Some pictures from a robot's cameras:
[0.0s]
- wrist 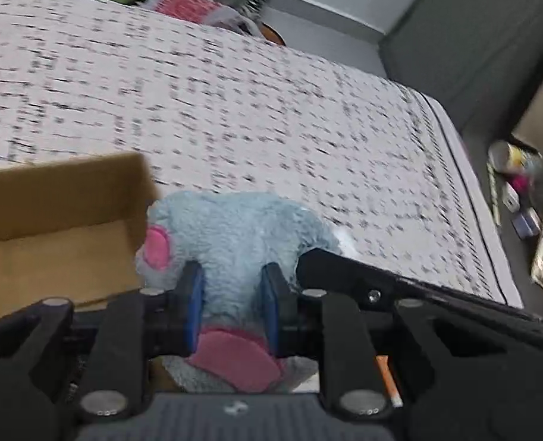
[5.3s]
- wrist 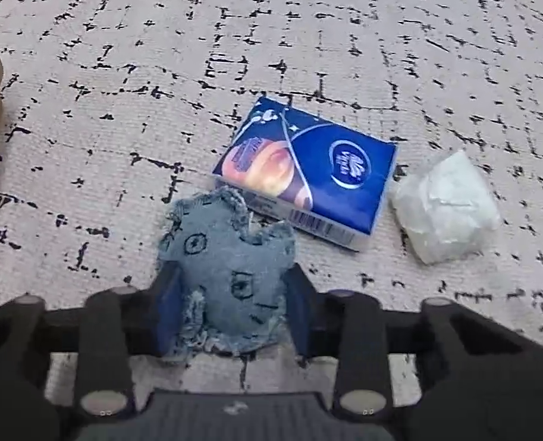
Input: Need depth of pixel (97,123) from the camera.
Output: approximately 20.9 cm
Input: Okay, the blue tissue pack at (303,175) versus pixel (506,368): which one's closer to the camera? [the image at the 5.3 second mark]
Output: pixel (506,368)
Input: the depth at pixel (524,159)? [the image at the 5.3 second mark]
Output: approximately 24.9 cm
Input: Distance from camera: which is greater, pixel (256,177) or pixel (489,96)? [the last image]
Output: pixel (489,96)
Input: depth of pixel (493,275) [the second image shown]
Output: approximately 20.4 cm
